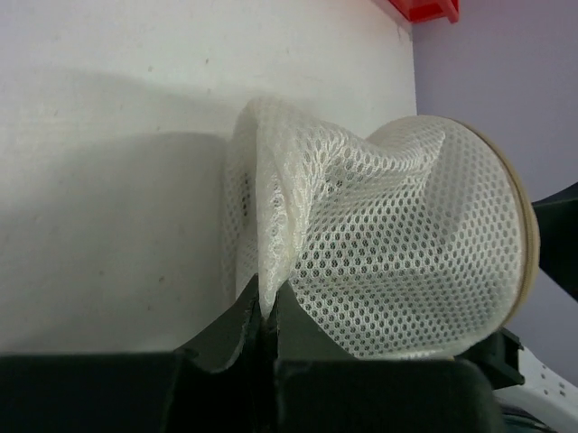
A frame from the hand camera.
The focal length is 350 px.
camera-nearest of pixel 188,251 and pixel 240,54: Pixel 188,251
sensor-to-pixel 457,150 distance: 187 millimeters
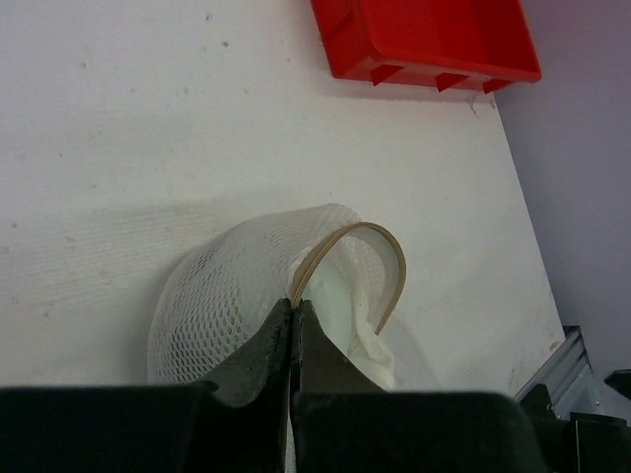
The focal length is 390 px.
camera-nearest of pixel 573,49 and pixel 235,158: Pixel 235,158
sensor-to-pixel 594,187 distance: 652 millimeters
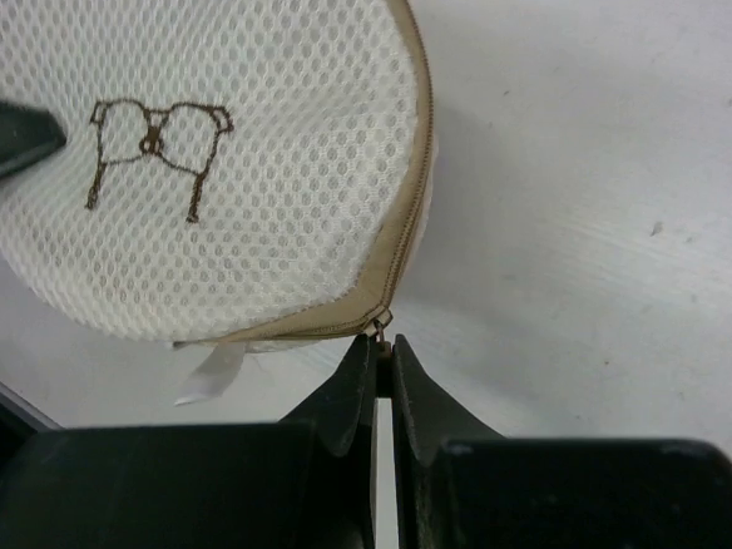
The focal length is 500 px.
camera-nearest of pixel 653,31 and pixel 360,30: Pixel 360,30
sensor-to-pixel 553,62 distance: 245 millimeters
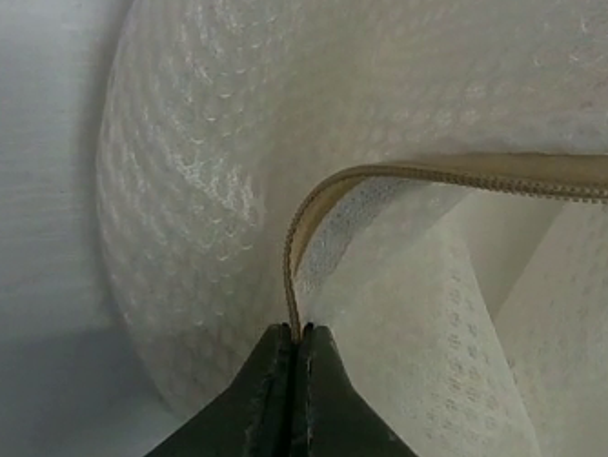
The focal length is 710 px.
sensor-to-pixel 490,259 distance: 163 millimeters
